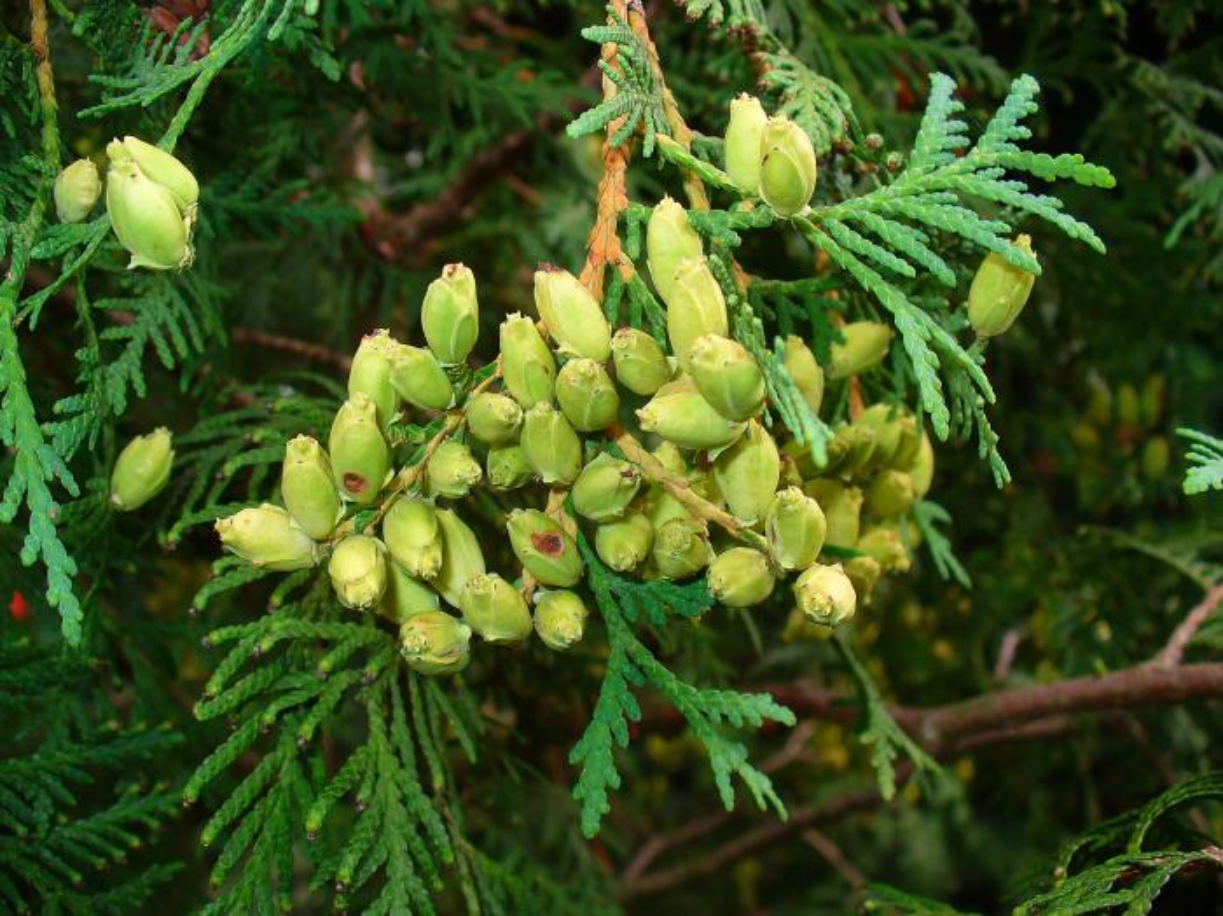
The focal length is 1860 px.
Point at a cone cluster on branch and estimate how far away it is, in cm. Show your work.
Location: (584, 467)
Edges: (217, 525), (925, 446)
Size in pixels = √((925 − 217)² + (525 − 446)²) = 712 px
True size ≈ 7.3 cm
Distance = focal length × true size / size in pixels = 1860 × 7.3 / 712 = 19.1 cm
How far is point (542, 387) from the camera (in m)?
0.187
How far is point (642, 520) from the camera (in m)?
0.193
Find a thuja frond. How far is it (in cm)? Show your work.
Location: (661, 679)
Edges: (580, 535), (727, 808)
Size in pixels = √((727 − 580)² + (808 − 535)²) = 310 px
True size ≈ 3.2 cm
Distance = focal length × true size / size in pixels = 1860 × 3.2 / 310 = 19.2 cm
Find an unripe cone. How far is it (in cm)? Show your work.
Location: (694, 306)
Edges: (687, 367), (699, 257)
Size in pixels = √((699 − 687)² + (367 − 257)²) = 111 px
True size ≈ 1.1 cm
Distance = focal length × true size / size in pixels = 1860 × 1.1 / 111 = 18.4 cm
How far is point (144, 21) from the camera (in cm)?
20.7
